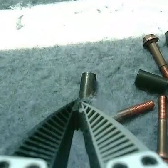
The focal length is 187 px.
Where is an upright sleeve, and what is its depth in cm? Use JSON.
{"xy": [88, 84], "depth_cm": 21.5}
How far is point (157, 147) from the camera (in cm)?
18.9
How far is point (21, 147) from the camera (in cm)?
8.2
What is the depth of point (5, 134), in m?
0.21
